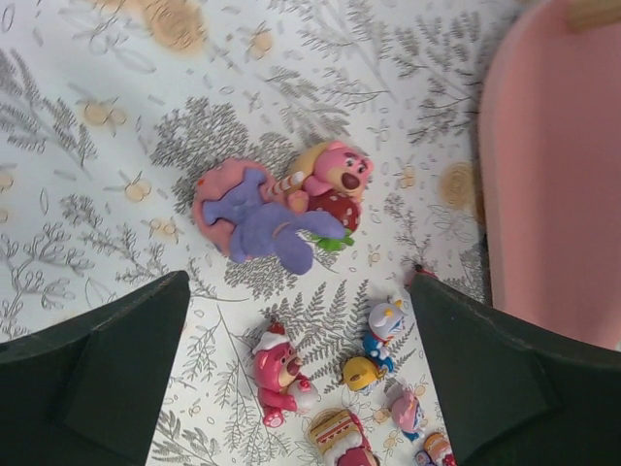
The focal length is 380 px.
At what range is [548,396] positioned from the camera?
2.63 inches

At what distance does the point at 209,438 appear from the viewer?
0.293 meters

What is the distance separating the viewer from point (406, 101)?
0.278 meters

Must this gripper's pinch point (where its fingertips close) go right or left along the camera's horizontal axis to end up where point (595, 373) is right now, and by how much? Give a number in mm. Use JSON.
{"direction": "right", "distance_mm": 45}

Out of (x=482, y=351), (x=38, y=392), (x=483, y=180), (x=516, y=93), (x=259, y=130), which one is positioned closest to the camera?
(x=38, y=392)

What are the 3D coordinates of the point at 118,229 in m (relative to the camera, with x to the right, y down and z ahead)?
(-0.112, -0.004, 0.230)

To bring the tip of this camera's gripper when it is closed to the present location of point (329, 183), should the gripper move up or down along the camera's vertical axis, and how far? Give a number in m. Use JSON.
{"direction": "up", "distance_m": 0.051}

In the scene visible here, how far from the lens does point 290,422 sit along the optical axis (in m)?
0.318

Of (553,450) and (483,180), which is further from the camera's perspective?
(483,180)

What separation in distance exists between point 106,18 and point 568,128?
339mm

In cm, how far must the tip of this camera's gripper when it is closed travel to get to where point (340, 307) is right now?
16.3

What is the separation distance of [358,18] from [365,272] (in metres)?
0.181

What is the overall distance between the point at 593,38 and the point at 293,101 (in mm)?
242

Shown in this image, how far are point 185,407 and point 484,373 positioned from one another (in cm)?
24.6

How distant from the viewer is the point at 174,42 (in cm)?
21.4

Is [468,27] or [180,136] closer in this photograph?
[180,136]

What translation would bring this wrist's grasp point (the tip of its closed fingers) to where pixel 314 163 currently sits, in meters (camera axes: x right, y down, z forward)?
(0.009, -0.064, 0.094)

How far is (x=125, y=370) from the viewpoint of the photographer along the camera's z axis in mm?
99

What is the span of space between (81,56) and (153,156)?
0.062 meters

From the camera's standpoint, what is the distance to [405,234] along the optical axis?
0.309 metres

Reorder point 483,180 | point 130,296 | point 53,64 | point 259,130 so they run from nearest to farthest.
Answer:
point 130,296
point 53,64
point 259,130
point 483,180

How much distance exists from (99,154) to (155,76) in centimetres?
5.5

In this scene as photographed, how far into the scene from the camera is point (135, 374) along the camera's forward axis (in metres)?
0.105

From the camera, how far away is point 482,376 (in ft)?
0.301

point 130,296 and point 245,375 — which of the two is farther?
point 245,375

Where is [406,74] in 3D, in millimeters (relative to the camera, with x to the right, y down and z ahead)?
(74, -116, 272)

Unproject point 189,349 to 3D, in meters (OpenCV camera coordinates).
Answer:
(-0.080, 0.080, 0.267)
